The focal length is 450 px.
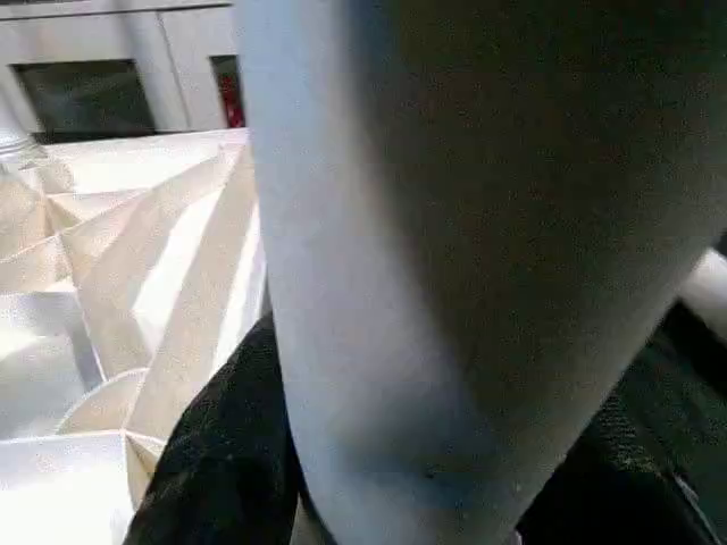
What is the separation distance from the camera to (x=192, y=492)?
6.3 cm

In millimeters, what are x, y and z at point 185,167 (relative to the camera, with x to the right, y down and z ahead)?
(-207, -128, 535)

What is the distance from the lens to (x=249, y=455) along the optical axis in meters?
0.068

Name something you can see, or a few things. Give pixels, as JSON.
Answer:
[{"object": "held leg", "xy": [453, 251]}]

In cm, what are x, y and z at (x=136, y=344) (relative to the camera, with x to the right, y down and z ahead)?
(-14.4, 4.5, 29.1)

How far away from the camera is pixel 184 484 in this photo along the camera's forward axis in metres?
0.064

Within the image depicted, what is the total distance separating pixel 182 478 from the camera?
65mm

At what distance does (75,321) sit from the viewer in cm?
31.4

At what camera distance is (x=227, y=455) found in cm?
6.7

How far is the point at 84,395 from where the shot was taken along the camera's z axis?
0.255 meters

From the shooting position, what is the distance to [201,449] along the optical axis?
68mm
